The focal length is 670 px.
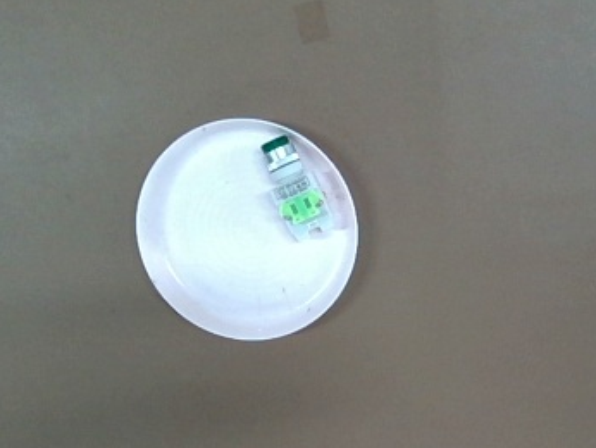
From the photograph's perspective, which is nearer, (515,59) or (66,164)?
(515,59)

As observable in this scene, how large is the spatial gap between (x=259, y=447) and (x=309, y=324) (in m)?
0.136

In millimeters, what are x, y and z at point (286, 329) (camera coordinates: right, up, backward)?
(-9, -92, -580)

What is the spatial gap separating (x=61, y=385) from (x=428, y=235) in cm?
36.4

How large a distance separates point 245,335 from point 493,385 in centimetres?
22.5

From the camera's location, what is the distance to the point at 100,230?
0.610 meters

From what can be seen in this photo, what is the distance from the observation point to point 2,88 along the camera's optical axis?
1.994ft

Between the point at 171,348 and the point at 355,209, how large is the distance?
21.0cm

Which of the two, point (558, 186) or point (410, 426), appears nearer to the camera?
point (558, 186)

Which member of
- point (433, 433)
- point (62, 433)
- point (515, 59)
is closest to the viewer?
point (515, 59)

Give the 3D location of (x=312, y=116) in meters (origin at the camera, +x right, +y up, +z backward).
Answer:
(0.014, 0.087, -0.569)

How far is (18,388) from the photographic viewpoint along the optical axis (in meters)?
0.641

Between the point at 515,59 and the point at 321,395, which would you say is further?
the point at 321,395

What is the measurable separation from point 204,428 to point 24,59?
350 mm

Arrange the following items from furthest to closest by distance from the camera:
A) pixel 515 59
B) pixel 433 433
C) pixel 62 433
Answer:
pixel 62 433, pixel 433 433, pixel 515 59

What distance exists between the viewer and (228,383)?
0.609m

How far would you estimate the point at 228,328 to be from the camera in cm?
59.3

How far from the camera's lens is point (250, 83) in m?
0.574

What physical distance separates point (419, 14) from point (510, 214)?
0.177 metres

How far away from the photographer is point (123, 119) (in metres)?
0.595

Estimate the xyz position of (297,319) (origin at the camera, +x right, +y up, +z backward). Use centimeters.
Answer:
(0.0, -8.4, -58.1)

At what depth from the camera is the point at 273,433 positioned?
609 millimetres

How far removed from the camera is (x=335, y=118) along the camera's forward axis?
1.859 feet
